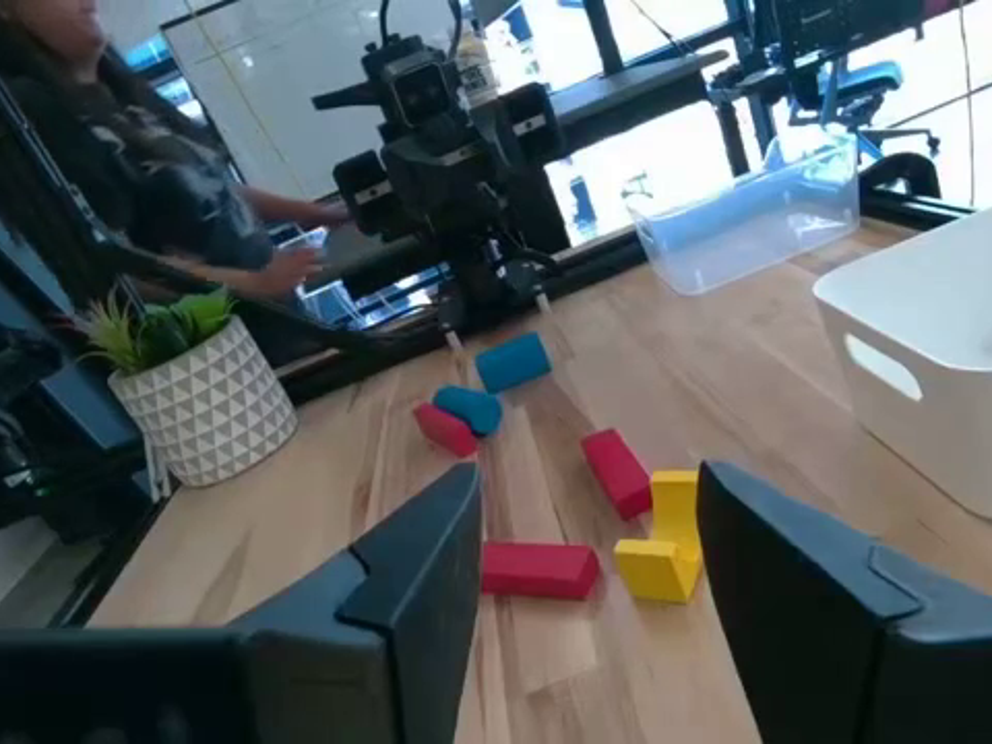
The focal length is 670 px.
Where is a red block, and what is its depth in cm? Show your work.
Pixel: (550, 571)
Opposite edges: (539, 595), (541, 545)
Span in the image = sqrt((541 - 539)**2 + (595 - 545)**2) = 50 px
Real span ~ 2.5 cm
Distance from the camera = focal length * real span / span in the image = 670 * 2.5 / 50 = 33.5 cm
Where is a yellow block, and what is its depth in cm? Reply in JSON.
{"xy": [656, 567], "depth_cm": 30.4}
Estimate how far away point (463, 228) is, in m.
0.71
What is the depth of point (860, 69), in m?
3.43
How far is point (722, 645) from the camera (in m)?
0.28
